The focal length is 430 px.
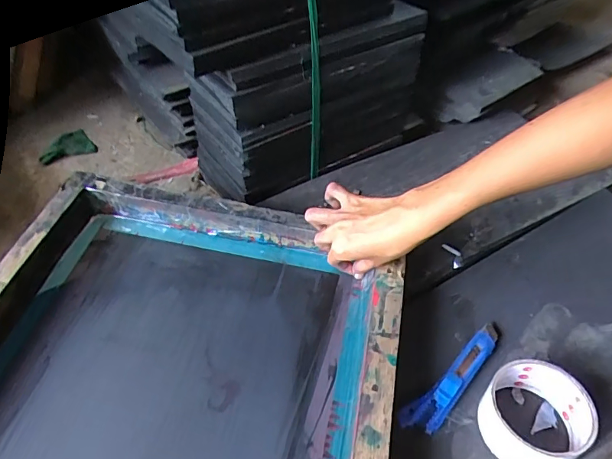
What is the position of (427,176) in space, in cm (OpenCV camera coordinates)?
(17.6, -7.7, 62.8)

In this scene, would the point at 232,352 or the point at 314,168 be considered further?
the point at 314,168

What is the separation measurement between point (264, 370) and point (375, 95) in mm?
398

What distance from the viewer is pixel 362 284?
19.01 inches

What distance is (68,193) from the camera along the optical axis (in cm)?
50.5

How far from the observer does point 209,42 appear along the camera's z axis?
0.45 m

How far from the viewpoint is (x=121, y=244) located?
20.17 inches

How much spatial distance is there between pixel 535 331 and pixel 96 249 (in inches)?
19.72

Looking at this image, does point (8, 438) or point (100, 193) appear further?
point (100, 193)

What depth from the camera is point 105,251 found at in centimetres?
50.2

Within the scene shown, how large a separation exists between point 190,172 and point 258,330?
1.131 ft

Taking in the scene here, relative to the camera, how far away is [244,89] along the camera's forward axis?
48.0cm

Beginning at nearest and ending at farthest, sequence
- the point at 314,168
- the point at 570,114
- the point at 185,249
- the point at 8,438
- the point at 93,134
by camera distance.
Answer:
the point at 570,114 < the point at 8,438 < the point at 185,249 < the point at 314,168 < the point at 93,134

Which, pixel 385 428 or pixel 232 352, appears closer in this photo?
pixel 385 428

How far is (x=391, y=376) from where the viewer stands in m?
0.38

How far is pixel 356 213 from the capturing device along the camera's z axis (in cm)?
43.3

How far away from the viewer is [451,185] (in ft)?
1.25

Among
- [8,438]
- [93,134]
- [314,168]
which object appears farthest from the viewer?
[93,134]

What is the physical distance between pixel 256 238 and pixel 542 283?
1.123ft

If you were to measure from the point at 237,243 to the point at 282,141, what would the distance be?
0.14m

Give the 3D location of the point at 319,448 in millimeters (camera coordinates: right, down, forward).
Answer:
(12, 193, 380)

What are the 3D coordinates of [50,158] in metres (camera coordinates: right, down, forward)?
(-0.409, -0.113, 0.692)

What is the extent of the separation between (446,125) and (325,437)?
1.795ft
